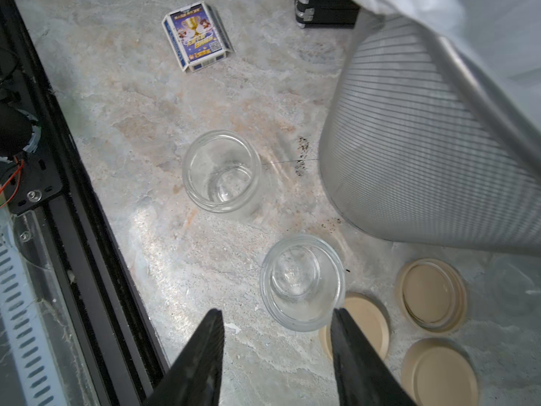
Question: Relative to my fingertips, how far to the side is the lid at (438, 380)?
Options: 194 mm to the left | 194 mm to the right
Answer: 194 mm to the right

Question: Going 50 mm along the direction the fingers point: short of the lid at (438, 380) still?
Options: Yes | No
Answer: Yes

Question: How far do you have to raise or lower the gripper, in its own frame, to point straight at the lid at (438, 380)?
Options: 247 mm down | 247 mm up
Answer: 247 mm down

